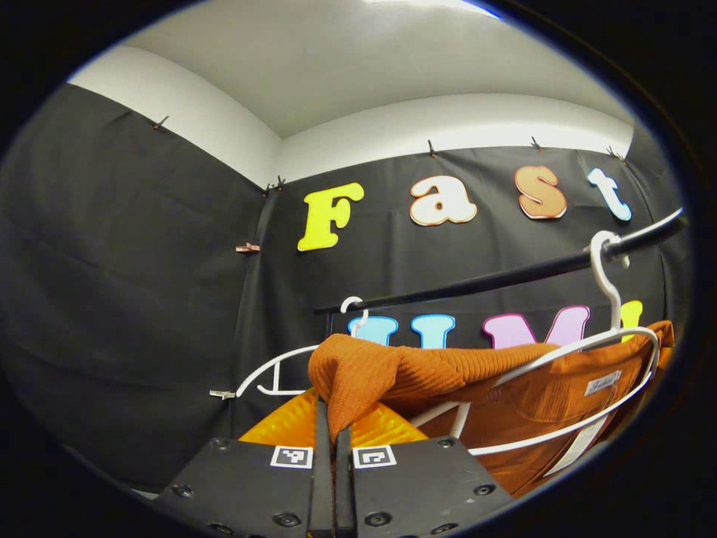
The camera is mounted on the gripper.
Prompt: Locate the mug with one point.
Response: no mug in view

Prompt: How far back from the lens is the surface at <379, 283> (cm)? Digits only.
Response: 75.8

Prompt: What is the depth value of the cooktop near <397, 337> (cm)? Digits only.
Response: not visible

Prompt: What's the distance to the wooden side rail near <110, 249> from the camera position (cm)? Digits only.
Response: not in this picture

Prompt: What is the distance between the camera and the black metal rail near <503, 276> (cm)? Digits only.
Response: 20.4

